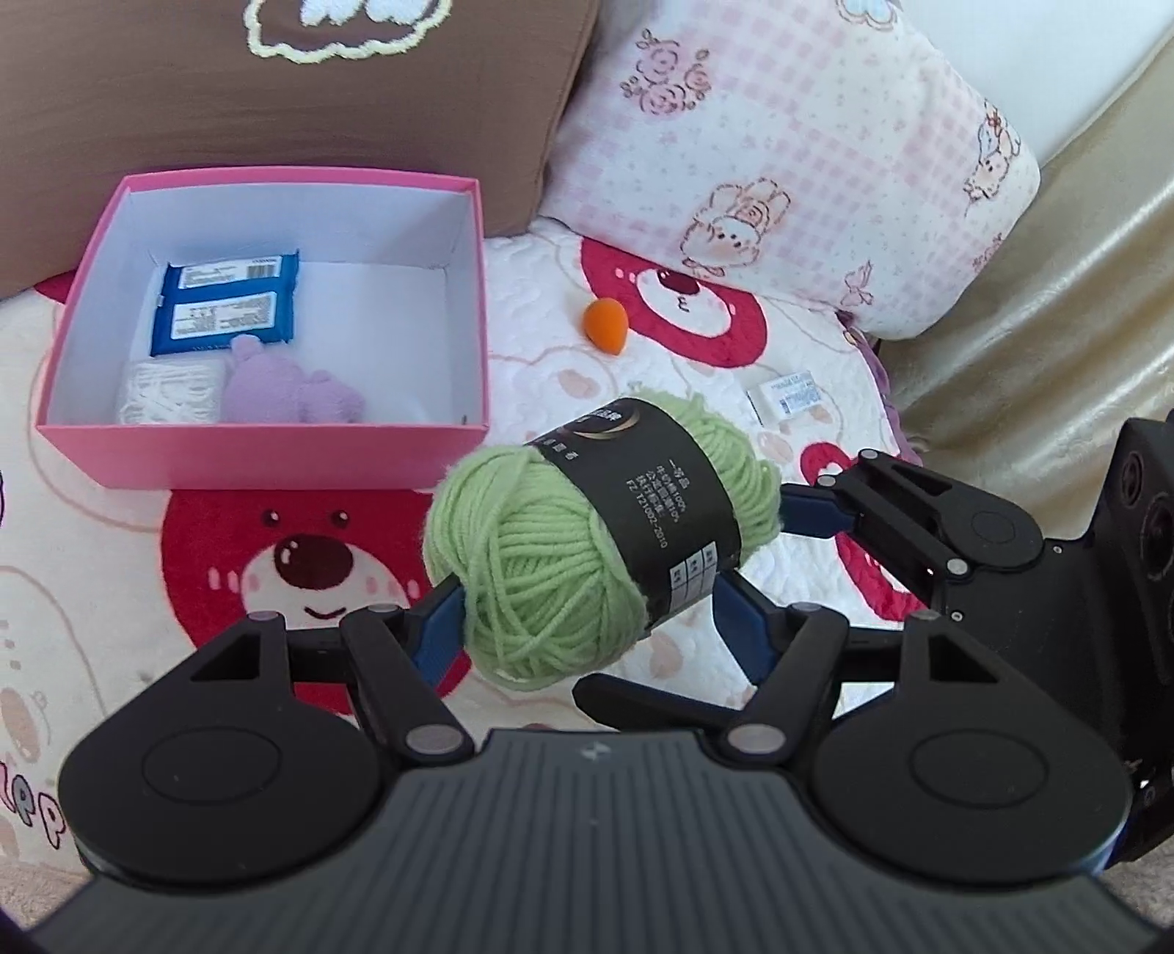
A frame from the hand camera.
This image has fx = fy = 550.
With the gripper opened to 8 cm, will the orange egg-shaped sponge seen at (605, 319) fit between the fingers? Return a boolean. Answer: true
